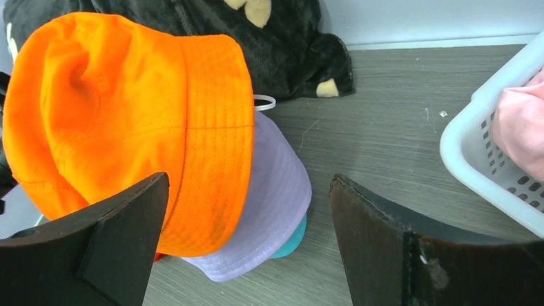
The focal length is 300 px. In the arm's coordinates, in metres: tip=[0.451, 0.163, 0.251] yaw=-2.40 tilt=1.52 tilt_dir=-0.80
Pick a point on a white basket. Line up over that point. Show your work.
White basket: pixel (466, 135)
Where the gripper would land: (347, 277)
Error right in the picture ~ 0.130 m
Error up in the picture ~ 0.069 m
Picture right, in the arm's axes = (cos(yaw), sin(yaw)) = (cos(-2.40), sin(-2.40)) = (-0.737, -0.675)
Picture up, in the arm's axes = (-sin(yaw), cos(yaw)) = (0.675, -0.737)
Move = error right * picture right + error up * picture up = 0.130 * (-0.737, -0.675) + 0.069 * (0.675, -0.737) = (-0.049, -0.139) m
Target = tip + move = (0.451, 0.163) + (-0.049, -0.139) = (0.402, 0.024) m
Length of the move = sqrt((-0.049)**2 + (-0.139)**2) = 0.147 m
Lined up to begin with (within 0.02 m)? 0.147 >= 0.02, so no
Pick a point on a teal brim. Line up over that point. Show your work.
Teal brim: pixel (291, 244)
Where the gripper would land: (347, 277)
Error right in the picture ~ -0.038 m
Error up in the picture ~ 0.022 m
Picture right, in the arm's axes = (cos(yaw), sin(yaw)) = (cos(-2.40), sin(-2.40)) = (-0.737, -0.675)
Picture up, in the arm's axes = (-sin(yaw), cos(yaw)) = (0.675, -0.737)
Move = error right * picture right + error up * picture up = -0.038 * (-0.737, -0.675) + 0.022 * (0.675, -0.737) = (0.043, 0.009) m
Target = tip + move = (0.451, 0.163) + (0.043, 0.009) = (0.494, 0.172) m
Length of the move = sqrt(0.043**2 + 0.009**2) = 0.044 m
Lined up to begin with (within 0.02 m)? 0.044 >= 0.02, so no
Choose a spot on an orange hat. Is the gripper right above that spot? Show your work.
Orange hat: pixel (128, 107)
Where the gripper would land: (347, 277)
Error right in the picture ~ -0.097 m
Error up in the picture ~ 0.084 m
Picture right, in the arm's axes = (cos(yaw), sin(yaw)) = (cos(-2.40), sin(-2.40)) = (-0.737, -0.675)
Picture up, in the arm's axes = (-sin(yaw), cos(yaw)) = (0.675, -0.737)
Move = error right * picture right + error up * picture up = -0.097 * (-0.737, -0.675) + 0.084 * (0.675, -0.737) = (0.128, 0.004) m
Target = tip + move = (0.451, 0.163) + (0.128, 0.004) = (0.579, 0.167) m
Length of the move = sqrt(0.128**2 + 0.004**2) = 0.128 m
Lined up (within 0.02 m)? 0.128 >= 0.02, so no
